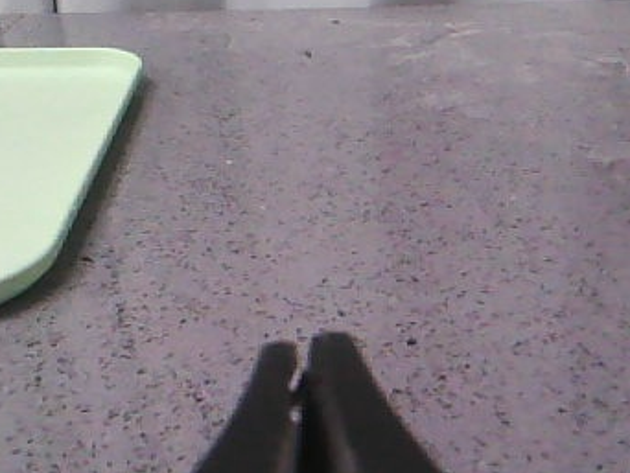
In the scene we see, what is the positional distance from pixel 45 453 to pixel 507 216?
0.195 meters

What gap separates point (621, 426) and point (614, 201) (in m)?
0.137

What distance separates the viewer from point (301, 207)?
14.43 inches

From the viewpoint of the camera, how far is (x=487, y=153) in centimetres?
41.0

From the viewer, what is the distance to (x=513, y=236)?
13.48 inches

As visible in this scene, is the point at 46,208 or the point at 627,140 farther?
the point at 627,140

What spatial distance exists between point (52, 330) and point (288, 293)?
0.077 meters

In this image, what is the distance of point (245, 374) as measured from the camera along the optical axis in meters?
0.271

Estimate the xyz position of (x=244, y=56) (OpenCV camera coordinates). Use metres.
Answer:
(-0.044, -0.111, 0.550)

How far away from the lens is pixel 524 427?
25.0 centimetres

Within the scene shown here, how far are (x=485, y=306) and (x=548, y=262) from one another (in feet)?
0.130

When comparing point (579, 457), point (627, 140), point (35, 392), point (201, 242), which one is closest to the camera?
point (579, 457)

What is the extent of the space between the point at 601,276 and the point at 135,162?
0.679 feet

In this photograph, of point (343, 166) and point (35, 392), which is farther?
point (343, 166)

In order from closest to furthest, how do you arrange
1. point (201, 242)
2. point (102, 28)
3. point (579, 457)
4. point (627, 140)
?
point (579, 457)
point (201, 242)
point (627, 140)
point (102, 28)

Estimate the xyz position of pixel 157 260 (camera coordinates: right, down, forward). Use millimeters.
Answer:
(-57, 9, 330)

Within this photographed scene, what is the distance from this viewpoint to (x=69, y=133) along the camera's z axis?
434mm

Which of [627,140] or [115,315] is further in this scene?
[627,140]

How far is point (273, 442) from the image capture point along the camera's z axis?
0.088 metres

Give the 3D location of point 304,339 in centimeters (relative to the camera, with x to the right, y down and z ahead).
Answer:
(-0.3, 3.2, 28.6)

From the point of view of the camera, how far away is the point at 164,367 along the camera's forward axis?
0.275 m

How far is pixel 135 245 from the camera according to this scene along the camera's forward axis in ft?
1.113

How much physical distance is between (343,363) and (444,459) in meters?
0.143
